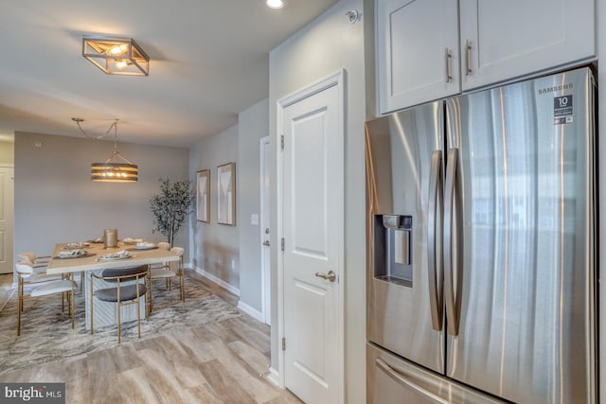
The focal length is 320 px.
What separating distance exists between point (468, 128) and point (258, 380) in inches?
90.3

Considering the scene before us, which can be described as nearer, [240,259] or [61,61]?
[61,61]

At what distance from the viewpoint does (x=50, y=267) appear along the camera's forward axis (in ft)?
9.83

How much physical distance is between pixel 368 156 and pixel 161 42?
176 cm

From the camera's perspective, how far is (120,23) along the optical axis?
6.64 ft

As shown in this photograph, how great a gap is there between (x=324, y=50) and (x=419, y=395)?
1903 mm

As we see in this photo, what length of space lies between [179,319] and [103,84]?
2.63 meters

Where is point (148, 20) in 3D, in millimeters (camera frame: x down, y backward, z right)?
(-1153, -2002, -982)

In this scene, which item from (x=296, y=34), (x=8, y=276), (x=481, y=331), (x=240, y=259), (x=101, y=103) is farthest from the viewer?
(x=8, y=276)

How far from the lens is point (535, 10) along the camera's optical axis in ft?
3.61

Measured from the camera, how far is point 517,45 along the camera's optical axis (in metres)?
1.15

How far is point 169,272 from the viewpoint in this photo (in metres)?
4.33

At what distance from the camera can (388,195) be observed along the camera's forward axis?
1.52 m

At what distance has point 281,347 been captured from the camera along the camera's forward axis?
7.65 feet

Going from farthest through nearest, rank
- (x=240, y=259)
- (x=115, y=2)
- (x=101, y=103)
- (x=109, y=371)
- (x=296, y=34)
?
(x=240, y=259), (x=101, y=103), (x=109, y=371), (x=296, y=34), (x=115, y=2)

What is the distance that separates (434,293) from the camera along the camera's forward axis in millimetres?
1294

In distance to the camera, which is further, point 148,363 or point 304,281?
point 148,363

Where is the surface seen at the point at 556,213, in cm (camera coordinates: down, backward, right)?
(4, -101, 81)

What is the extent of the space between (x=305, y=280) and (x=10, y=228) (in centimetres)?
720

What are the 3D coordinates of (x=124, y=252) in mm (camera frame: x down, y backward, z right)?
(563, -3543, -2003)

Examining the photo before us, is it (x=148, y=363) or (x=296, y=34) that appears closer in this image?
(x=296, y=34)

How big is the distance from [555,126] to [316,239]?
1319 millimetres

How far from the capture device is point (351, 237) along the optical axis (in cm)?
176
